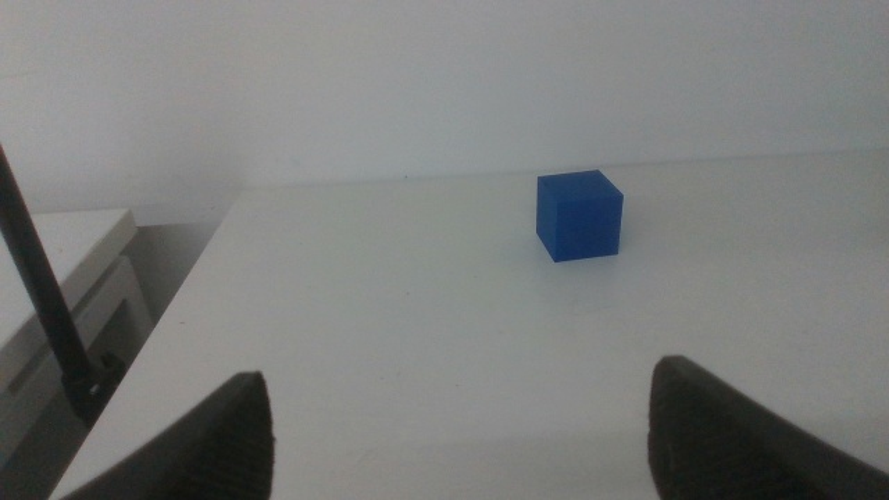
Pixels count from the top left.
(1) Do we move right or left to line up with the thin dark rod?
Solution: Easy: left.
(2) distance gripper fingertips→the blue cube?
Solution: Close to 362 mm.
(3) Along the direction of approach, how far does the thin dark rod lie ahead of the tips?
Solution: Around 308 mm forward.
